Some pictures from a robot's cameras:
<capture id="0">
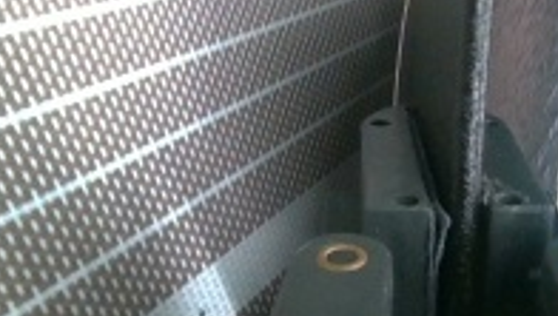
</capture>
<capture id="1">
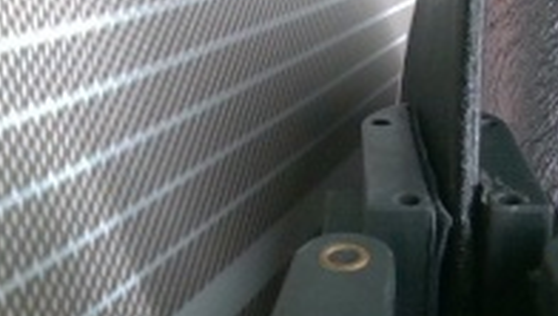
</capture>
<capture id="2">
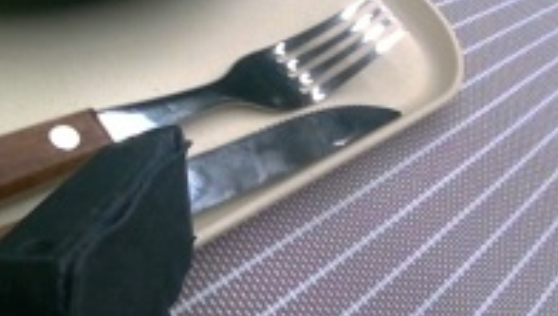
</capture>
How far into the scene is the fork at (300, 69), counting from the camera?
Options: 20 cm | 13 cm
20 cm
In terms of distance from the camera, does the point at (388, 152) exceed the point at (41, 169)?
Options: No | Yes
Yes
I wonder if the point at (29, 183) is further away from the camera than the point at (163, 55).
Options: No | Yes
No
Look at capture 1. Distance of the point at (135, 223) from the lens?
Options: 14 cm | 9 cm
14 cm
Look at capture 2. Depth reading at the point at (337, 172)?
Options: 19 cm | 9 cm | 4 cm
19 cm
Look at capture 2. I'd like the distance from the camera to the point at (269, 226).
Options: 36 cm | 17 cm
17 cm
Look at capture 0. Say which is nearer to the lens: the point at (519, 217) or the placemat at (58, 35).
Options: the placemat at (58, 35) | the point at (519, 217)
the point at (519, 217)
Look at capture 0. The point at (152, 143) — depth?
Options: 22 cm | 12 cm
12 cm
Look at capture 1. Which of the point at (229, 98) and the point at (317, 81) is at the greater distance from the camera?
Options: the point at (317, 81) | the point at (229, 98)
the point at (317, 81)
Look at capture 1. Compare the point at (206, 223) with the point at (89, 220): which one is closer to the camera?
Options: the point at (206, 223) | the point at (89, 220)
the point at (89, 220)
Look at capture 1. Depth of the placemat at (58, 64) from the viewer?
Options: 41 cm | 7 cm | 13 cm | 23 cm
13 cm
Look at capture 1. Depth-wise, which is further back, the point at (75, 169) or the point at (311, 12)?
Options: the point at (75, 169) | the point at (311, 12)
the point at (311, 12)
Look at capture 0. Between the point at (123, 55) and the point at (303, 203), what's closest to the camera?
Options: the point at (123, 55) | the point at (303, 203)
the point at (123, 55)
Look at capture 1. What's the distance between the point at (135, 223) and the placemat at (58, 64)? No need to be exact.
4 cm
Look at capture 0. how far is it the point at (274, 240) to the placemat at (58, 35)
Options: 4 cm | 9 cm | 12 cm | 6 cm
6 cm
